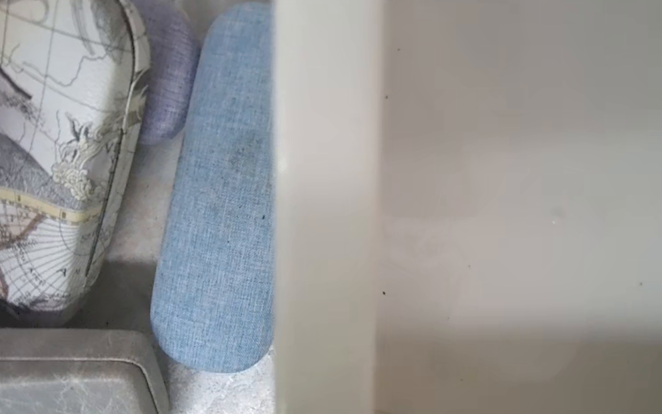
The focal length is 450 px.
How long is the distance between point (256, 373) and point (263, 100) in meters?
0.133

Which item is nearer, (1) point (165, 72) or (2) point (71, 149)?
(2) point (71, 149)

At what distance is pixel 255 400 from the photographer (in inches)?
9.31

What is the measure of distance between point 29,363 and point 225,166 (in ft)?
0.385

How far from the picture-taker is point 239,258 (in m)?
0.198

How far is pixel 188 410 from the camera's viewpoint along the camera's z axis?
0.782ft

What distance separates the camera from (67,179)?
17.5 cm

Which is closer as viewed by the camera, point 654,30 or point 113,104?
point 113,104

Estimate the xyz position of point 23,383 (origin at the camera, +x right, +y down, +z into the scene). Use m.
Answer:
(-0.134, 0.072, 0.185)

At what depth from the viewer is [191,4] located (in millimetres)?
229

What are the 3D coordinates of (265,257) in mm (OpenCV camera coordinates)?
(-31, 22, 200)

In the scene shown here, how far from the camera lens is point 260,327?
0.668 ft

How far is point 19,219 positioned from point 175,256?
0.068 m

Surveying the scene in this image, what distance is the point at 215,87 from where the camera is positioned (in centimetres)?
19.5

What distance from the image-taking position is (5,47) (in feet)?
0.542

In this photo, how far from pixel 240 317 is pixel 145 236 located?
0.244 feet

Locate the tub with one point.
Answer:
(327,157)
